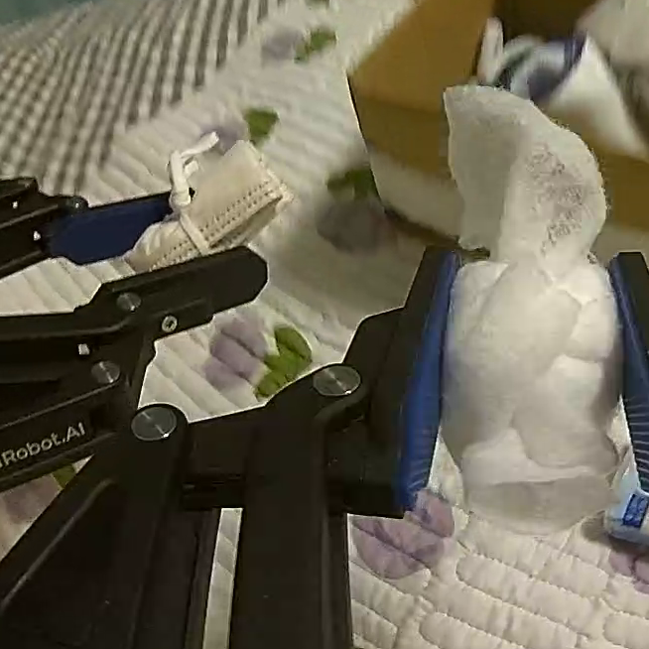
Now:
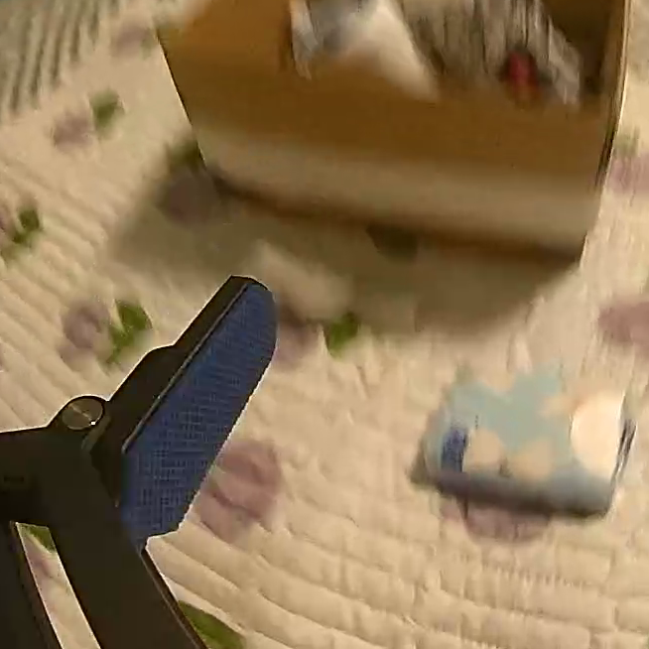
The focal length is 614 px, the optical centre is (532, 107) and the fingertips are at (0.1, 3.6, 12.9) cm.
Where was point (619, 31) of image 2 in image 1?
out of view
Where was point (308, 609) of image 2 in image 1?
out of view
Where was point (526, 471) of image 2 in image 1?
out of view
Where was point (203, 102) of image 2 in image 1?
[388, 135]
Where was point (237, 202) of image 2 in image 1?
[407, 237]
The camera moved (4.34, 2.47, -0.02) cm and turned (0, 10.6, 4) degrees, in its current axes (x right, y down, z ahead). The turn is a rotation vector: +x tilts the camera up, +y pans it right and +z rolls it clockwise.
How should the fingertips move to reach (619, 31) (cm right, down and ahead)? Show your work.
Same point in image 1: out of view, so can't triangulate
Depth by eye ≈ 30.4 cm
Right of the camera = (x − centre x) × depth ÷ focal length = (619 − 532) × 30.4 ÷ 614 = 4.3 cm
Down from the camera = (y − centre y) × depth ÷ focal length = (31 − 107) × 30.4 ÷ 614 = -3.8 cm
Offset = (right, down, depth) − fingertips = (4.3, -3.8, 30.4) − (0.1, 3.6, 12.9) = (4.2, -7.4, 17.5) cm
Between the fingers? no
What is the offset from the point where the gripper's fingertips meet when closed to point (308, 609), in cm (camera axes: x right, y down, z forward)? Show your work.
Same point in image 1: out of view, so can't triangulate
Depth by eye ≈ 16.0 cm
Right of the camera ≈ -8.4 cm
Down from the camera ≈ 18.8 cm
Offset = (right, down, depth) − fingertips = (-8.4, 18.8, 16.0) − (0.1, 3.6, 12.9) = (-8.5, 15.2, 3.1) cm
Between the fingers? no
